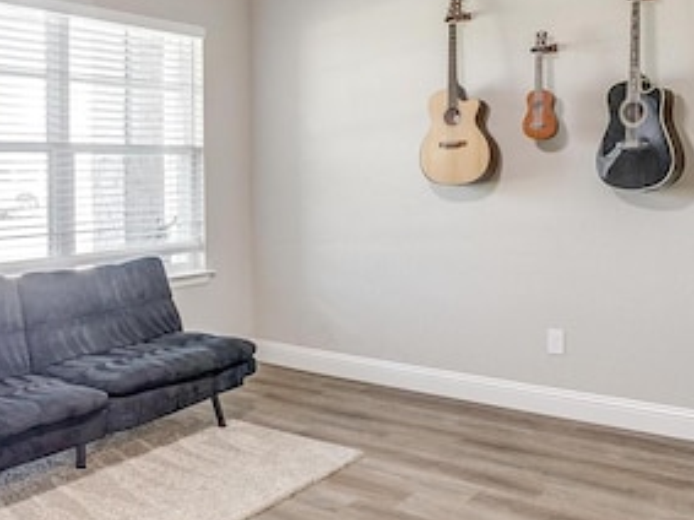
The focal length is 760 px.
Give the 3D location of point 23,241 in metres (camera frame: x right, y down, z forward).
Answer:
(-1.59, -0.10, 3.76)

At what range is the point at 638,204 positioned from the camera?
3.52m

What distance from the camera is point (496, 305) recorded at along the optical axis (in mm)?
4017

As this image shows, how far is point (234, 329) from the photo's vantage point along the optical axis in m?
4.95

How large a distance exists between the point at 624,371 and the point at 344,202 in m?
1.82

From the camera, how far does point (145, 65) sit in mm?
4265

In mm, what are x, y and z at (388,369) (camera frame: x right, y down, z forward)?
(244, 608, 4462)

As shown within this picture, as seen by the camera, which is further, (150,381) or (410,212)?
(410,212)

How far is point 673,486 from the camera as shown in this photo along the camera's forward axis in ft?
9.94

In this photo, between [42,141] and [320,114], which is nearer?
[42,141]

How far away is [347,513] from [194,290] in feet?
7.05

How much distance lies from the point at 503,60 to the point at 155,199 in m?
2.13

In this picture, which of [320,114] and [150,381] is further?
[320,114]

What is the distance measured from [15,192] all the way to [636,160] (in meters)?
2.93

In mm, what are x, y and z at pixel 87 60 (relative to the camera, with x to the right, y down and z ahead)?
(-1382, -1072, 3961)

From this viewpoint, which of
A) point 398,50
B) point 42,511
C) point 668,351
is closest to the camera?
point 42,511

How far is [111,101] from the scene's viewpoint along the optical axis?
4.12 meters

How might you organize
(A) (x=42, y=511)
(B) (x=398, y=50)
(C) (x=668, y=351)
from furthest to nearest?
(B) (x=398, y=50), (C) (x=668, y=351), (A) (x=42, y=511)

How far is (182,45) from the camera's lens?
4.48m

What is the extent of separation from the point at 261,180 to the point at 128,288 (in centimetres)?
135

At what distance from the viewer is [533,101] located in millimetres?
3667

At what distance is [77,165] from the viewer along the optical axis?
3.97 m

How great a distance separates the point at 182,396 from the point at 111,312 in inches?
25.5
